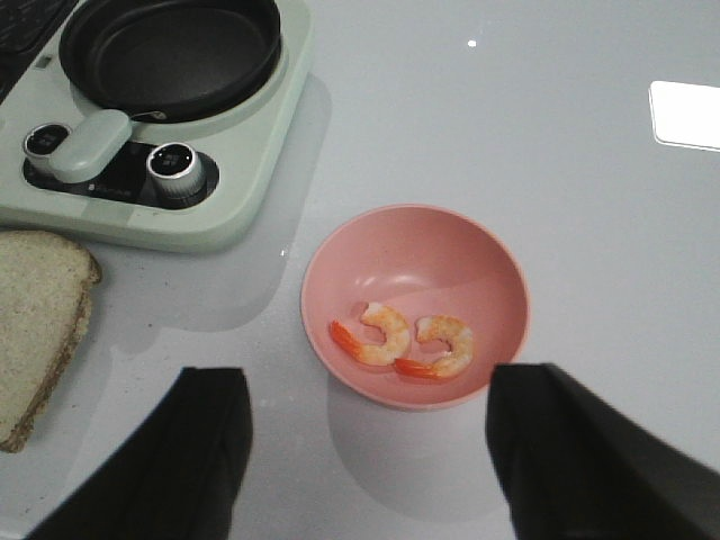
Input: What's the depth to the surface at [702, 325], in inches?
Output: Around 15.0 in
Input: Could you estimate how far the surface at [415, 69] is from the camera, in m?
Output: Around 0.520 m
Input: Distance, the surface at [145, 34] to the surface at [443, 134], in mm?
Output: Around 260 mm
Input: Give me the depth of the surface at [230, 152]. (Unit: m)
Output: Around 0.386 m
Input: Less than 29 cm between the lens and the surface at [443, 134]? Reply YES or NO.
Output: NO
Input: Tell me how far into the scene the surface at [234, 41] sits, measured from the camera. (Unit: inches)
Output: Around 17.8 in
